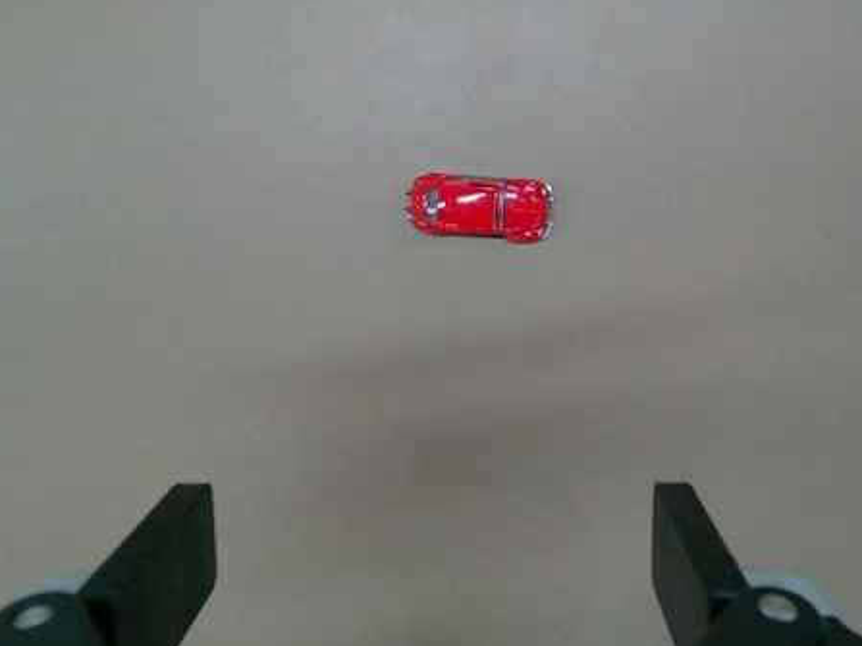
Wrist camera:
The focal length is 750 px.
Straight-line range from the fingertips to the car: 38.5 centimetres.
